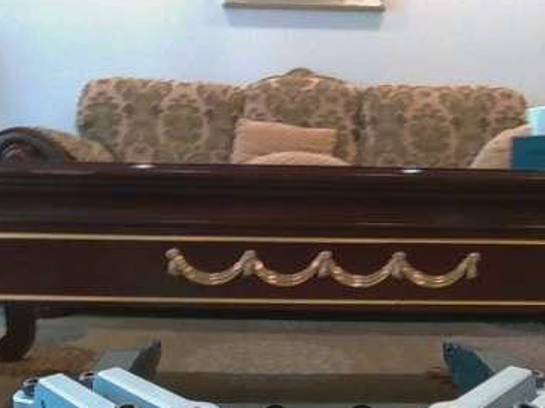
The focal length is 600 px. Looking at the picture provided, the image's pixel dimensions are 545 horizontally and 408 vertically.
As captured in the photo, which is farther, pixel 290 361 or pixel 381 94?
pixel 381 94

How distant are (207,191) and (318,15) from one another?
2.356 meters

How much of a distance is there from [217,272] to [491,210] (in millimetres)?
411

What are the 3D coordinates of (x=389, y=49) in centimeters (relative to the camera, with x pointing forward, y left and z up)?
(299.9, -58.6, 77.8)

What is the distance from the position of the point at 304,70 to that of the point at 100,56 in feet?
3.347

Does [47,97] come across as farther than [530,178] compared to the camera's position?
Yes

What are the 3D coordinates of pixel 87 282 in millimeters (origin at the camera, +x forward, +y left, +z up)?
(873, 273, -116)

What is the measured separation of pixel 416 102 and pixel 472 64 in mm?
520

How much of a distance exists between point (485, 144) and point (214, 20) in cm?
144.0

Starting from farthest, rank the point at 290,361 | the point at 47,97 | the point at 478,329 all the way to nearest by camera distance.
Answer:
the point at 47,97 → the point at 478,329 → the point at 290,361

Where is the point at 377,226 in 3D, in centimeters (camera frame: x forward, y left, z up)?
(87.0, -15.3, -3.3)

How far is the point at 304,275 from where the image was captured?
87.7 cm

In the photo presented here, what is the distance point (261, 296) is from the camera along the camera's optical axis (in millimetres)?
876

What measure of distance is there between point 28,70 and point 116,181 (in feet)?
8.046

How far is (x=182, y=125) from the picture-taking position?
2.688 meters

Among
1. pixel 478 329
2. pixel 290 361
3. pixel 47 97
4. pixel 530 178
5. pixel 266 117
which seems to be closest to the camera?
pixel 530 178

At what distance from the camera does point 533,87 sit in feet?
9.849

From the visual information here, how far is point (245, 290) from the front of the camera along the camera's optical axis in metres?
0.879

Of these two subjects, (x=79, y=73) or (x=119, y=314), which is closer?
(x=119, y=314)

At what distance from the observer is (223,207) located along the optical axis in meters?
0.863

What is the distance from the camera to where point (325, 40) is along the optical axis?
299.7 cm

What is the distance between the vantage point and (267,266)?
2.873ft

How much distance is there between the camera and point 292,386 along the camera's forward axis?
4.698 ft
